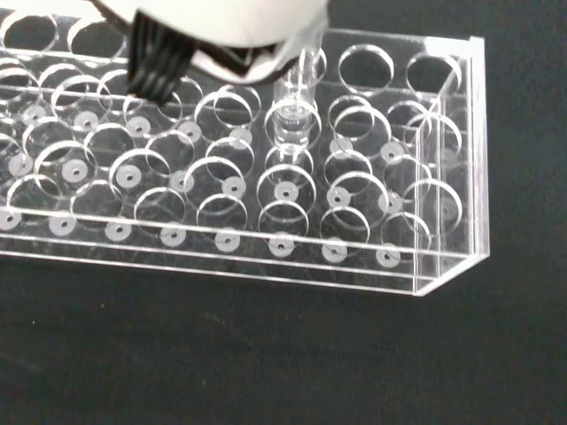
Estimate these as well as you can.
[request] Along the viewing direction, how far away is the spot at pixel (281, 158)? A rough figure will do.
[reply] It's 26 cm away.
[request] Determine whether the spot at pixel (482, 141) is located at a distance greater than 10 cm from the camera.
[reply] yes
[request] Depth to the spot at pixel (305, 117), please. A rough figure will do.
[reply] The depth is 22 cm.
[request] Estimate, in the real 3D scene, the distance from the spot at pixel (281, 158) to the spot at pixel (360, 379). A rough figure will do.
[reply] Just about 11 cm.
